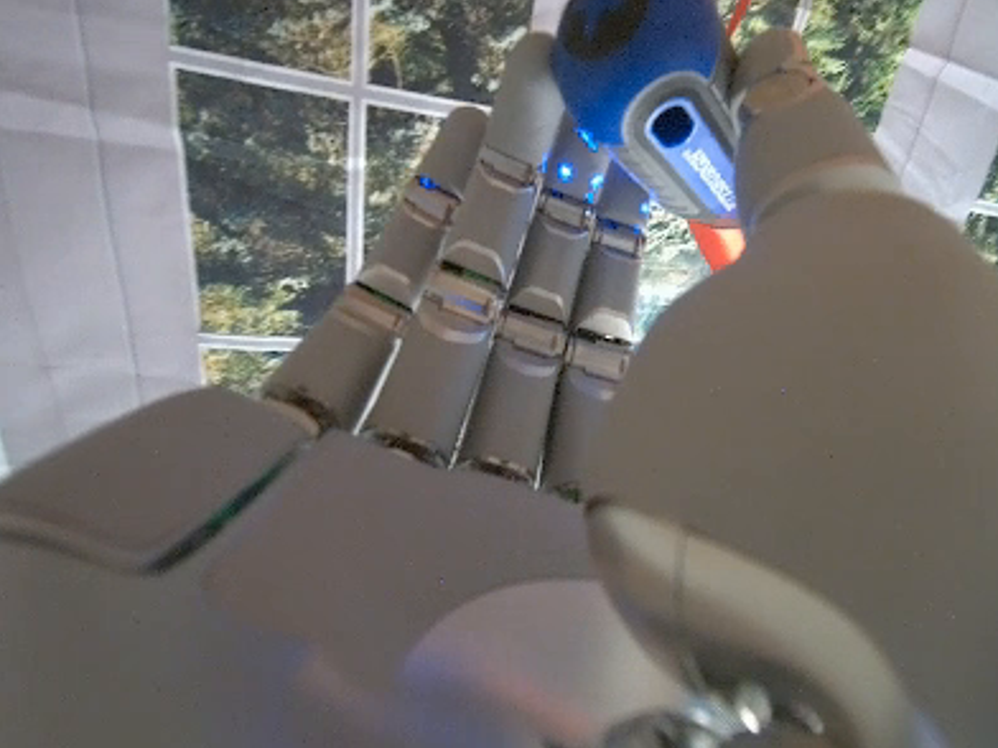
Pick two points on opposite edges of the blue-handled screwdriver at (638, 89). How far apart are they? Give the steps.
Real span ~ 3.0 cm
Endpoints: (558, 89), (719, 89)
Span in the image = 719 - 558 = 161 px
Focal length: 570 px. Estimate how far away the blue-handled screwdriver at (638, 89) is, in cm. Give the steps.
Depth = focal length * real span / span in the image = 570 * 3.0 / 161 = 10.6 cm
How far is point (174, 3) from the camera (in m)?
0.362
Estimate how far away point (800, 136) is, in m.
0.085
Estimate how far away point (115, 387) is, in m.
0.465
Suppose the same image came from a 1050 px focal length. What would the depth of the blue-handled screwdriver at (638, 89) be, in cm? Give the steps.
Depth = focal length * real span / span in the image = 1050 * 3.0 / 161 = 19.6 cm
